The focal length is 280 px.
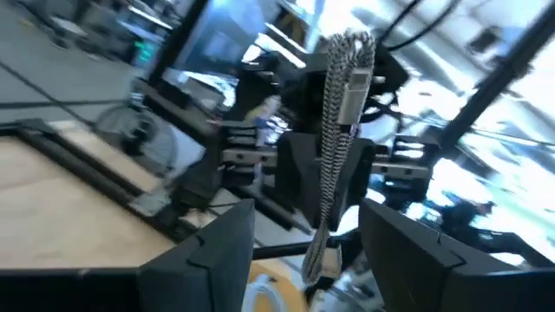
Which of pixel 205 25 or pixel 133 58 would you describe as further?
pixel 133 58

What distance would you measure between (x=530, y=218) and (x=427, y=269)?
5.101 meters

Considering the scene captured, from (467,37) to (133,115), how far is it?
3462mm

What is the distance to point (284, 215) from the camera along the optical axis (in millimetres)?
955

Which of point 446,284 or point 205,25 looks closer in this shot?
point 446,284

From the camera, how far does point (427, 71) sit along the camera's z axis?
3434 millimetres

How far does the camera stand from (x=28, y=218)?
0.449 metres

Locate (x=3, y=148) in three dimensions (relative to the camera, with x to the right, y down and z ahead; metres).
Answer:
(-0.533, -0.020, 0.537)

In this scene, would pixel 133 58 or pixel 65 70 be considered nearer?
pixel 65 70

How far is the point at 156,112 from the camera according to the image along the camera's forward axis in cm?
94.7

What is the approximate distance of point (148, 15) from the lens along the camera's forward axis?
3.582m

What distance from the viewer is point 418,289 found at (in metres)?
0.069

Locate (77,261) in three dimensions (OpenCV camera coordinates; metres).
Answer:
(-0.322, 0.163, 0.442)

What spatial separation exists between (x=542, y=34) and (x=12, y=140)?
3.398 ft

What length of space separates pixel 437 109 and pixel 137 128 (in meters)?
3.398

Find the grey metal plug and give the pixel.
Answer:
(351,87)

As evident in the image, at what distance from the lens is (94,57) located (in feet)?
12.248

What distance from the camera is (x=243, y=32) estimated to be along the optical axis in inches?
43.06
